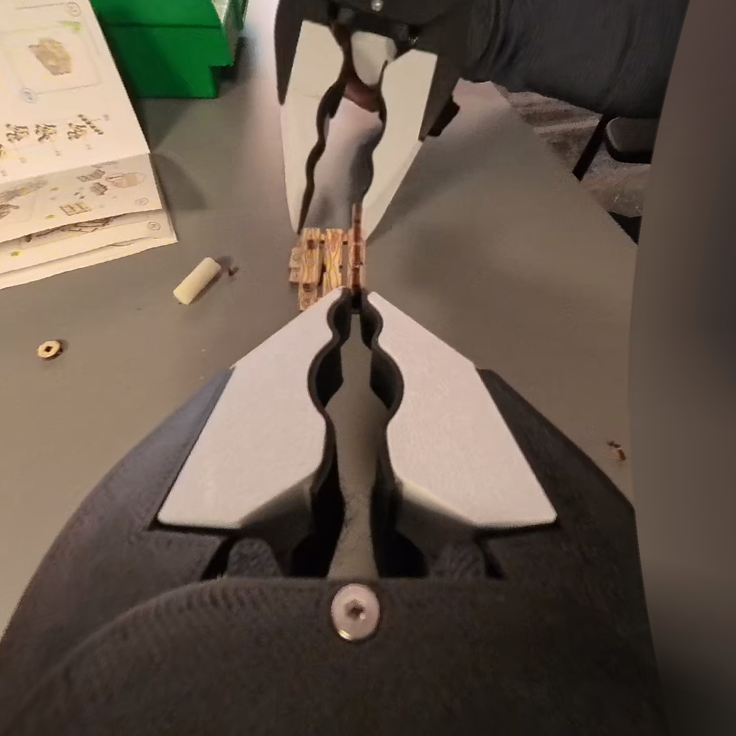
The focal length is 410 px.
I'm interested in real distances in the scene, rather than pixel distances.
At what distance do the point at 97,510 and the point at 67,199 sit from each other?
218 millimetres

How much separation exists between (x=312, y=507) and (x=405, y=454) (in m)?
0.019

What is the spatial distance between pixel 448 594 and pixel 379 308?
0.080 metres

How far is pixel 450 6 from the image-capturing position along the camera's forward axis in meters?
0.182

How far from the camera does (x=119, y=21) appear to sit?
0.794 feet

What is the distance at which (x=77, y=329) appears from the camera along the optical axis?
19.7 centimetres

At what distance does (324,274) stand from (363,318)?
3.9 centimetres

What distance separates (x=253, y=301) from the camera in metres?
0.211

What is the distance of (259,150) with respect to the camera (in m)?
0.270

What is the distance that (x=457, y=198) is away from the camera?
0.257 m

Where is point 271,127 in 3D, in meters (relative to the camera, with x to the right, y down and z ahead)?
(-0.072, -0.178, 0.283)

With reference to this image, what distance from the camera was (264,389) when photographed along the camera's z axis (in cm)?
9.0

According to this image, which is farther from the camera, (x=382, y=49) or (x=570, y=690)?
(x=382, y=49)

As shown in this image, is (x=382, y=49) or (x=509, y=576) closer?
(x=509, y=576)

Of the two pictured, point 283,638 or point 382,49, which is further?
point 382,49

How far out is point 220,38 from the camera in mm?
256

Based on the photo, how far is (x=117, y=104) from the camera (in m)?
0.241

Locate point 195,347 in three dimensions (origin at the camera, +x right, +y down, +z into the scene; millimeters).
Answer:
(-84, -11, 196)

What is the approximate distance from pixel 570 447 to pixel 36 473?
0.634 ft

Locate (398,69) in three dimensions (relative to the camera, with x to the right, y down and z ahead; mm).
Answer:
(15, -152, 193)

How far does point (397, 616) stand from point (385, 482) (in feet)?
0.099
